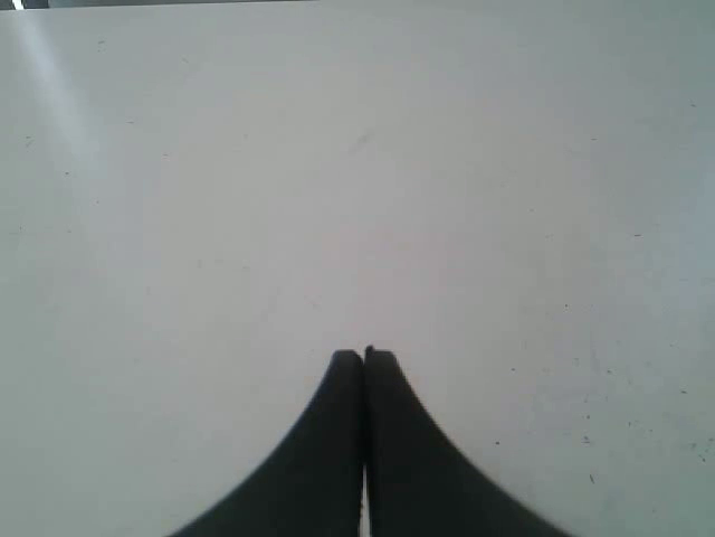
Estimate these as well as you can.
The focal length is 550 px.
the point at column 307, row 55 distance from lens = 56 cm
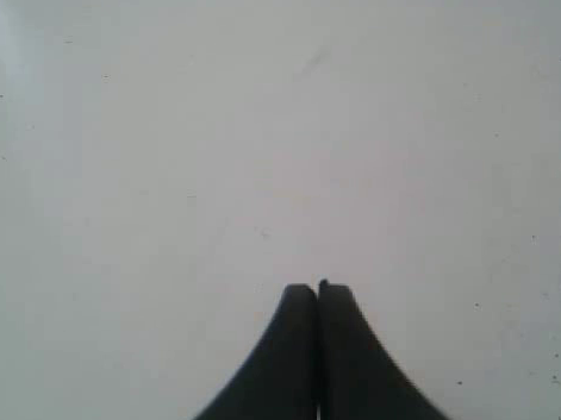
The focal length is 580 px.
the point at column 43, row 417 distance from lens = 24 cm
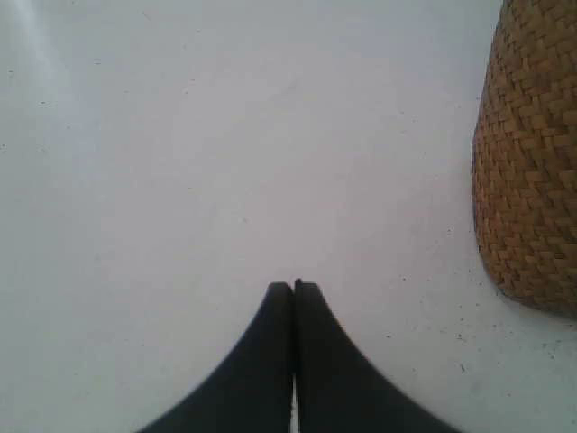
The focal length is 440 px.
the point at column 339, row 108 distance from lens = 41 cm
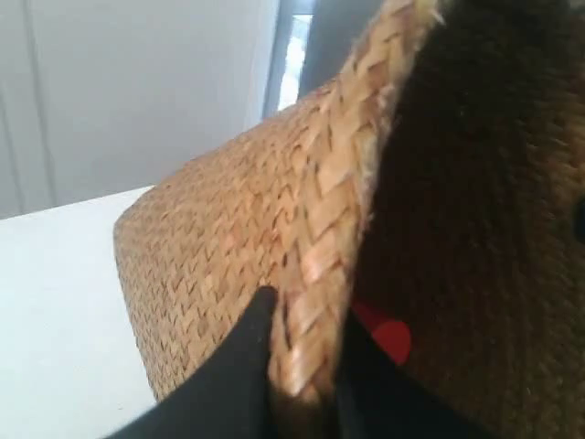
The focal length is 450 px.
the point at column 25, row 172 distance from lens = 60 cm
